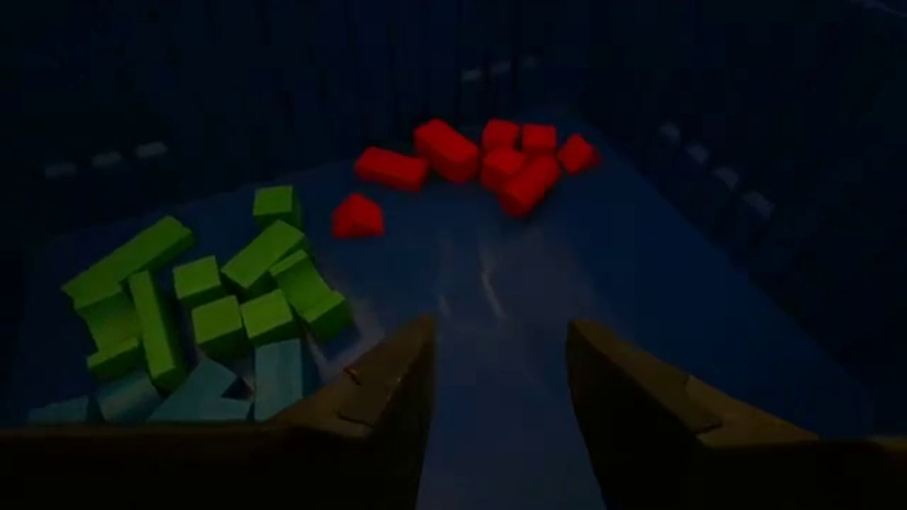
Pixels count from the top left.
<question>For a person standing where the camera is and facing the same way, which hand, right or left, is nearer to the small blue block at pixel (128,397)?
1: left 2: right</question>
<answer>1</answer>
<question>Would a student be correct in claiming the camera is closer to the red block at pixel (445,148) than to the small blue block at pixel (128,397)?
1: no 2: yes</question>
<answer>1</answer>
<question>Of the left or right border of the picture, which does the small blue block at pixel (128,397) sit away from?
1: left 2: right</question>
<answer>2</answer>
